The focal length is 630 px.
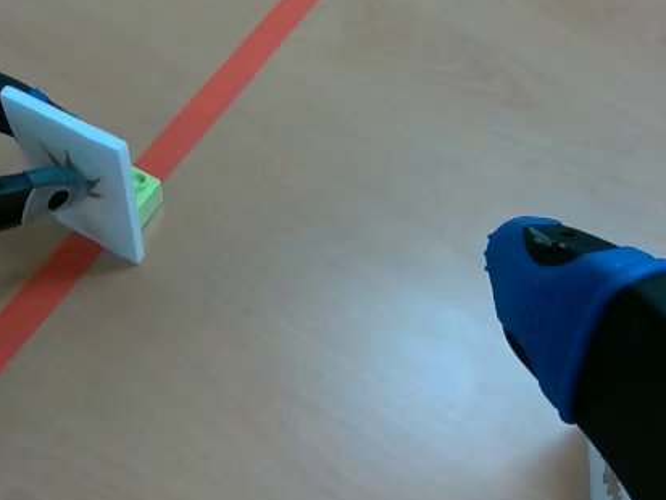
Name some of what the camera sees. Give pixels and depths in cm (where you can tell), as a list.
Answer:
- leaf card [113, 205]: 27.2 cm
- small green block [147, 186]

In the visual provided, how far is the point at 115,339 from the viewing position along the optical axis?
0.969ft

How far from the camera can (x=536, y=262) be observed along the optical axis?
0.101 metres

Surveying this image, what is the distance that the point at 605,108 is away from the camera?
403 mm

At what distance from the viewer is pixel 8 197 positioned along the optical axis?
0.238m

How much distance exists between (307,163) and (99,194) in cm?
12.3

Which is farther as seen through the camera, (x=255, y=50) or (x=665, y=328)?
(x=255, y=50)

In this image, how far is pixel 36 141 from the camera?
0.256 metres

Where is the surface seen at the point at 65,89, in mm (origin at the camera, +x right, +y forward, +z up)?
(-153, 347, 92)

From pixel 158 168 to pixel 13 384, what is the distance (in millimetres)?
130

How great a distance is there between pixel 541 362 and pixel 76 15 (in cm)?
36.5

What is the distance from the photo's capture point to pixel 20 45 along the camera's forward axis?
13.98 inches

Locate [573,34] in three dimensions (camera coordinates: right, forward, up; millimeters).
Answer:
(161, 426, 144)

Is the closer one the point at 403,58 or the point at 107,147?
the point at 107,147

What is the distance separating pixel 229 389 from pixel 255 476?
0.132 feet

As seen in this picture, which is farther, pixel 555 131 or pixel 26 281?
pixel 555 131

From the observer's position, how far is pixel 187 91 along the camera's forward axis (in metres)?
0.359

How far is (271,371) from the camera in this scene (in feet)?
0.993
